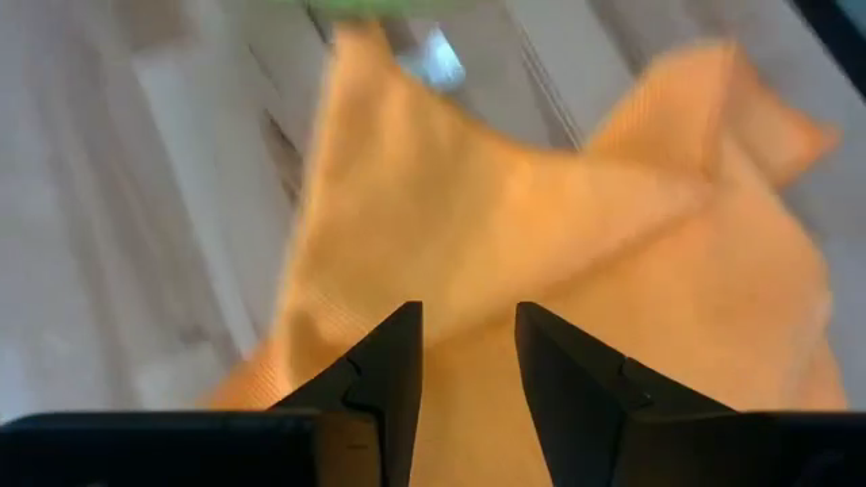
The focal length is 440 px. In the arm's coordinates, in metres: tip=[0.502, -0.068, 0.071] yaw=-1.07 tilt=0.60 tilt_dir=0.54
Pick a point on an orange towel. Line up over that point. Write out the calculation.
Orange towel: pixel (636, 232)
Going straight down, the gripper lands at: (467, 337)
Error right in the image ≈ 0.075 m
Error up in the image ≈ 0.045 m
Image right, in the arm's axes = (cos(yaw), sin(yaw)) = (cos(-1.07), sin(-1.07)) = (0.480, -0.877)
Image up, in the arm's axes = (-sin(yaw), cos(yaw)) = (0.877, 0.480)
Move = error right · image right + error up · image up = 0.075 · (0.480, -0.877) + 0.045 · (0.877, 0.480) = (0.075, -0.044) m
Goal = tip + move = (0.502, -0.068) + (0.075, -0.044) = (0.577, -0.112) m
Distance to move = √(0.075² + (-0.044)²) = 0.087 m
Lined up before moving (within 0.02 m)? 0.087 ≥ 0.02, so no
